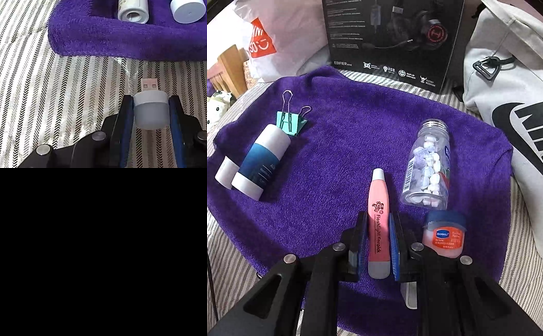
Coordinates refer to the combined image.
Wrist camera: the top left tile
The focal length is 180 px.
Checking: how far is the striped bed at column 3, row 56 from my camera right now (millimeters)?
156 mm
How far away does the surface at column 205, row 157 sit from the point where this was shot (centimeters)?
6.5 cm
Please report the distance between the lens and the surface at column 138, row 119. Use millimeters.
112 mm
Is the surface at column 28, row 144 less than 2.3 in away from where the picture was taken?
no
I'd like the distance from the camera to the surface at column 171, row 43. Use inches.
5.3 in
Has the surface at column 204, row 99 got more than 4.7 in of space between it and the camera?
yes
